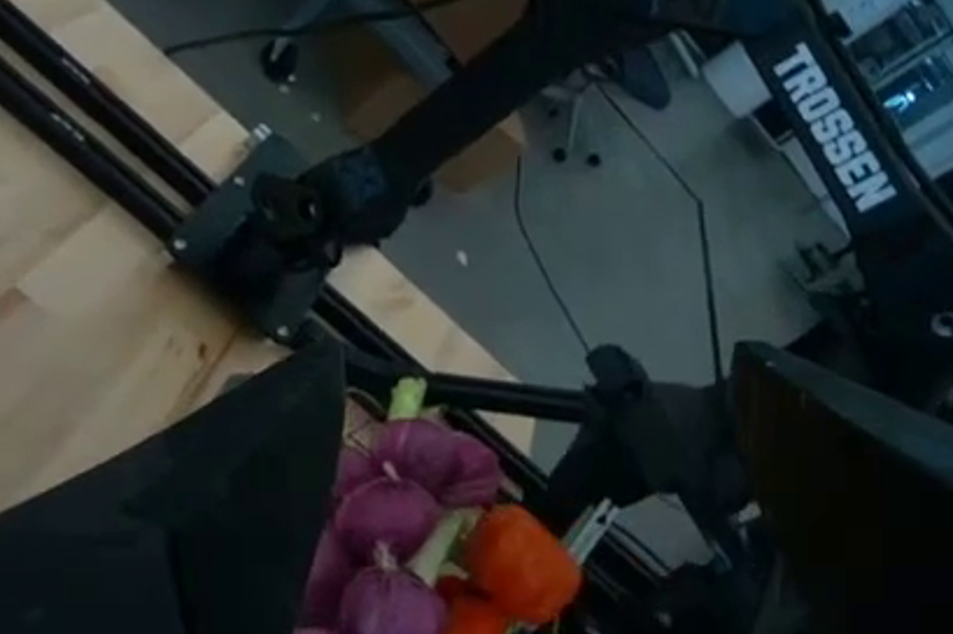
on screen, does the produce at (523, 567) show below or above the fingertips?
In the image, the produce at (523, 567) is below the fingertips.
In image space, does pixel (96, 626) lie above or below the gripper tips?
In the picture, pixel (96, 626) is below the gripper tips.
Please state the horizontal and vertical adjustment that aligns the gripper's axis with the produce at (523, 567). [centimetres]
Move the gripper 1.7 cm to the right and 29.2 cm down.
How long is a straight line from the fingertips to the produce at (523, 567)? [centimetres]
Estimated at 40.2 cm.
